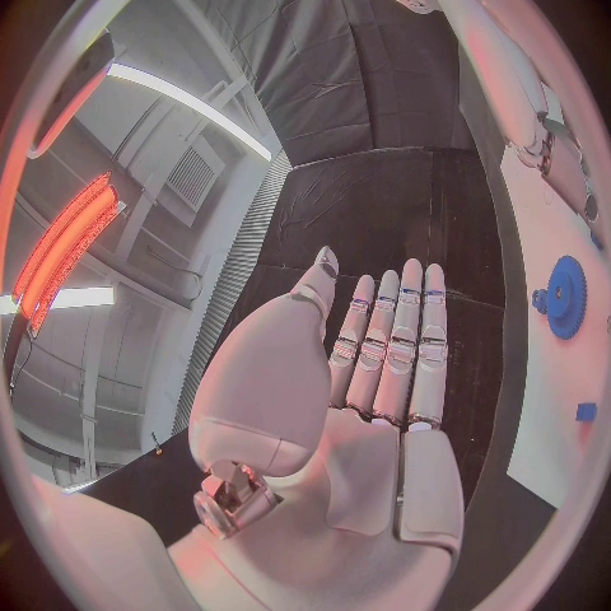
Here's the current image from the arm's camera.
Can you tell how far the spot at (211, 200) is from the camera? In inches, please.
Roughly 67.8 in from the viewpoint.
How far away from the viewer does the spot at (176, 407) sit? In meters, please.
1.273 m, roughly.
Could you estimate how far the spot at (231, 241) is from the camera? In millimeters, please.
It's roughly 1496 mm from the lens.
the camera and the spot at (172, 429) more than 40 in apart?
yes
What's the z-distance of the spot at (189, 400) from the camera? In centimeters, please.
The spot at (189, 400) sits about 118.5 cm away.
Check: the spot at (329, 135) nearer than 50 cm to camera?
no
